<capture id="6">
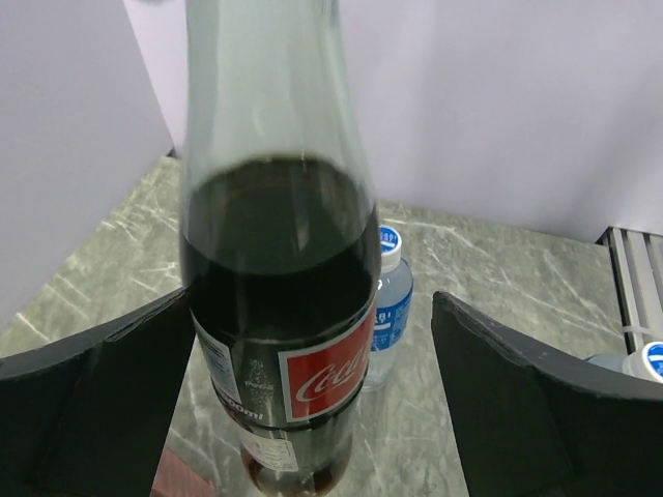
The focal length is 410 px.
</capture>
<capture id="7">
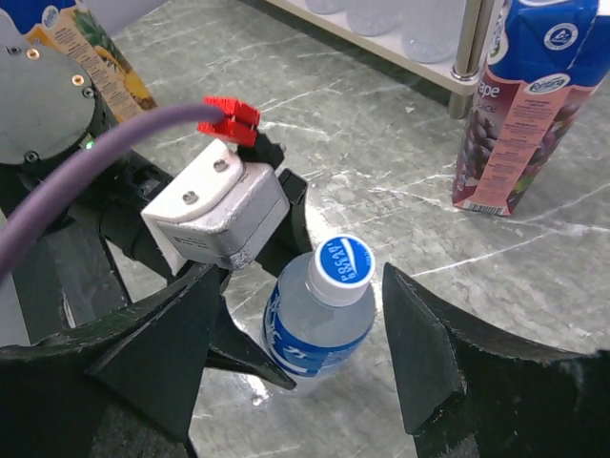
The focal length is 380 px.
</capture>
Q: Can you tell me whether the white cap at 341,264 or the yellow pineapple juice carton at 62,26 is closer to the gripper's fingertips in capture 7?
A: the white cap
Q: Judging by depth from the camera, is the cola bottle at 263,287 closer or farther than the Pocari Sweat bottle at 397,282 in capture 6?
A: closer
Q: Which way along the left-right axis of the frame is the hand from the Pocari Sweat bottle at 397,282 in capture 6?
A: left
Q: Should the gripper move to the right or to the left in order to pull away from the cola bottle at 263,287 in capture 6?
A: right
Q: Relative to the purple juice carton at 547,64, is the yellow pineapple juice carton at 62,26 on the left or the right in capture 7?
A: left
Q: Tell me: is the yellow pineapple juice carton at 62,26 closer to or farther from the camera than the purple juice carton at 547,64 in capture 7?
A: farther
